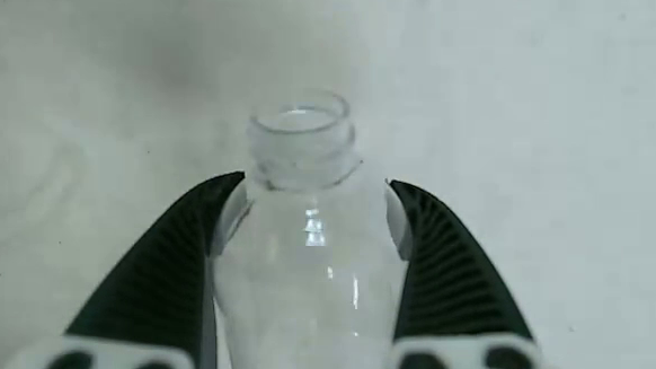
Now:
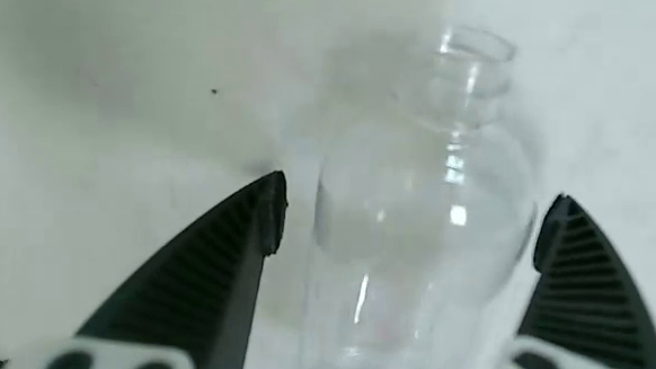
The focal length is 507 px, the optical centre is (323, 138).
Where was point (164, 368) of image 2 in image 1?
on the gripper
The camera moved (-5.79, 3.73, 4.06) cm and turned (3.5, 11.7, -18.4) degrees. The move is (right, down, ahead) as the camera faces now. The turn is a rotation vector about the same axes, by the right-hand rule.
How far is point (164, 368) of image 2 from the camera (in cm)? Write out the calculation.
In image 1: it moves with the camera, so can't triangulate
Depth by eye ≈ 7.6 cm
